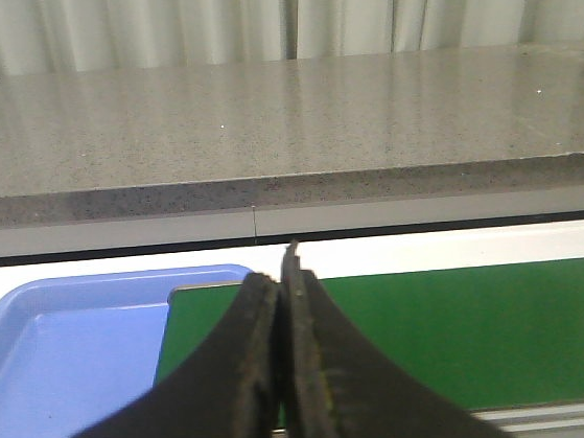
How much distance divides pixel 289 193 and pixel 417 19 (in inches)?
28.31

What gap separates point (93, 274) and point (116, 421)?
20.43 inches

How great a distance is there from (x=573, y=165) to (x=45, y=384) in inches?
23.92

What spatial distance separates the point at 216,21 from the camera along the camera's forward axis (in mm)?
1079

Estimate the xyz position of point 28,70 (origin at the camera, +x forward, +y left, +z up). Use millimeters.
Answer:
(1126, 591, 333)

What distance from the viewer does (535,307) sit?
0.42m

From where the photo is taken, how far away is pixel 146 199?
599mm

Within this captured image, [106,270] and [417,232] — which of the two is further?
[417,232]

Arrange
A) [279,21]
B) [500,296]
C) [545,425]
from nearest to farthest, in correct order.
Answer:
[545,425]
[500,296]
[279,21]

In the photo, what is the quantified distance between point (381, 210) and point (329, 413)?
57.8 cm

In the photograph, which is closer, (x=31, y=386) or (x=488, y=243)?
(x=31, y=386)

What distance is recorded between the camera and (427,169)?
605mm

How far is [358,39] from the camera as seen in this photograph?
44.91 inches

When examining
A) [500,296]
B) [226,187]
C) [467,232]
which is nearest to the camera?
[500,296]

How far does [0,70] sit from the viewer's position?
1.12 metres

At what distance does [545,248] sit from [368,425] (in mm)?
614

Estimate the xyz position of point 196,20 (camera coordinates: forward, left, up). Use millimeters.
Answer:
(1103, 209, 437)

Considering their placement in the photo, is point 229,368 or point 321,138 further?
point 321,138

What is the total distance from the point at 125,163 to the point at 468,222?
442mm

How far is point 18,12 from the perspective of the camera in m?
1.06

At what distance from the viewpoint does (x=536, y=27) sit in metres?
1.21

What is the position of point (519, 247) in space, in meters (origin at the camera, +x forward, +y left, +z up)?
(0.614, -0.266, -0.032)

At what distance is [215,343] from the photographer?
8.6 centimetres
